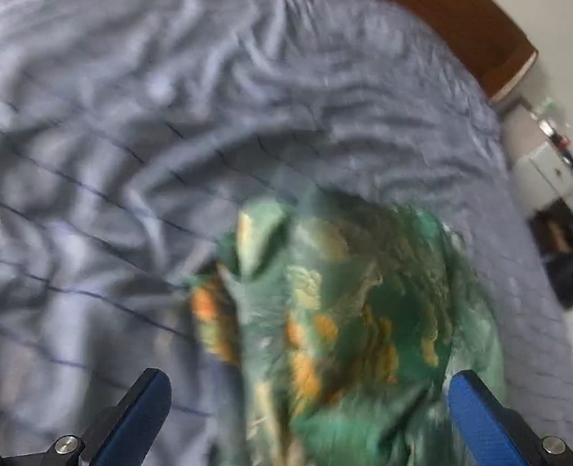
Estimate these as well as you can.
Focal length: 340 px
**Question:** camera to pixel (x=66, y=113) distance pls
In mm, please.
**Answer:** 266 mm

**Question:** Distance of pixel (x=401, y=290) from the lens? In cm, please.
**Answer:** 19.0 cm

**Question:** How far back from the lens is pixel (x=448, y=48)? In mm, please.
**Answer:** 1310 mm

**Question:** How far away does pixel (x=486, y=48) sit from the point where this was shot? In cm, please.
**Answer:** 136.3 cm

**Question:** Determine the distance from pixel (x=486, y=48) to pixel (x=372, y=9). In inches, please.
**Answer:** 28.4 in

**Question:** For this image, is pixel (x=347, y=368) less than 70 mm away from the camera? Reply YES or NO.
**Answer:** NO

